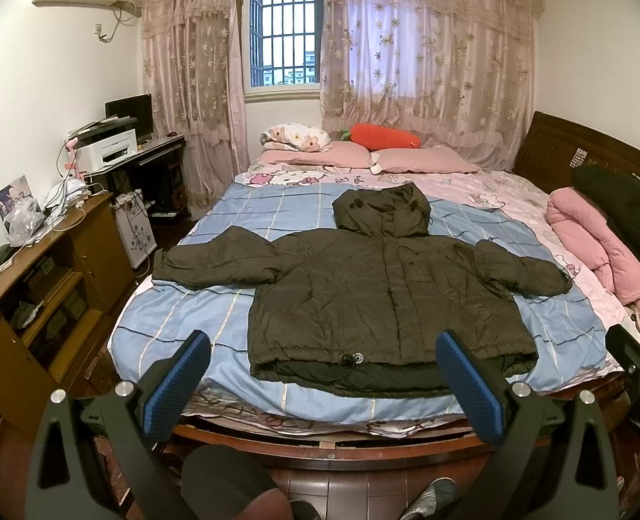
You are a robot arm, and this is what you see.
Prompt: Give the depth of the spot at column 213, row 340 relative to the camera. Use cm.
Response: 50.8 centimeters

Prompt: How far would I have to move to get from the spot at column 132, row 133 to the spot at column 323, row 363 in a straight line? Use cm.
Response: 172.9 centimeters

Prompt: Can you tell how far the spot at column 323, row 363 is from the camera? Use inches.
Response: 17.4 inches

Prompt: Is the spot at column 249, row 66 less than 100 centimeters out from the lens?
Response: no

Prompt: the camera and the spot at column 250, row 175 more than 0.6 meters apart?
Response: yes

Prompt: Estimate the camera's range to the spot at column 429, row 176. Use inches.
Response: 56.5 inches

